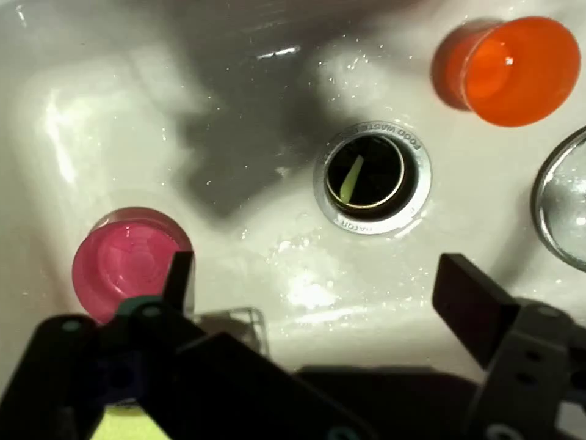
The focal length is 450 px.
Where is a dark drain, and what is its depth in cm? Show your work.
Position in the image: (422, 177)
Edges: (314, 178), (431, 178)
Apparent size = 431 - 314 = 117 px
True size ≈ 11.3 cm
Distance = focal length * true size / apparent size = 450 * 11.3 / 117 = 43.5 cm
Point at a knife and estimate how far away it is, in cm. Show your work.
Position in the image: (351, 178)
Edges: (342, 202), (358, 155)
Apparent size = sqrt((358 - 342)^2 + (202 - 155)^2) = 50 px
True size ≈ 4.9 cm
Distance = focal length * true size / apparent size = 450 * 4.9 / 50 = 44.1 cm
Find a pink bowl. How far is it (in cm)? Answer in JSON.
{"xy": [127, 259], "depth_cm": 48.2}
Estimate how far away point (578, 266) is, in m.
0.429
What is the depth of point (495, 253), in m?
0.447
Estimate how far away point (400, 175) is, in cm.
44.6
